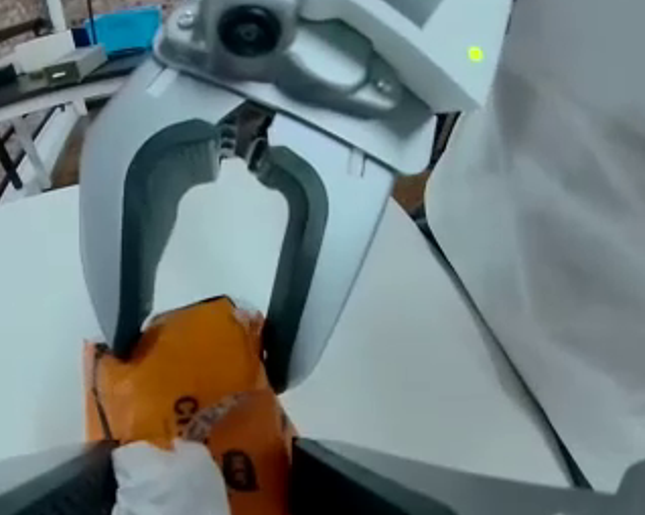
Input: From the camera, how far is the pack seen at (211, 382)?
A) 4.0 inches B) 6.0 inches
Output: A) 4.0 inches
Input: What is the depth value of the spot at pixel (374, 167)?
A) 2.8 inches B) 4.4 inches C) 1.8 inches D) 6.8 inches
Output: B) 4.4 inches
Input: What distance is the spot at pixel (331, 92) from the camera at?
A) 3.8 inches B) 2.2 inches
Output: A) 3.8 inches
Input: From where the camera sits, does the spot at pixel (153, 396) lie nearer than the spot at pixel (140, 461)?
A) No B) Yes
Output: A) No
Input: which one closer to camera, the spot at pixel (92, 284) or the spot at pixel (422, 130)?
A) the spot at pixel (92, 284) B) the spot at pixel (422, 130)
Output: A) the spot at pixel (92, 284)
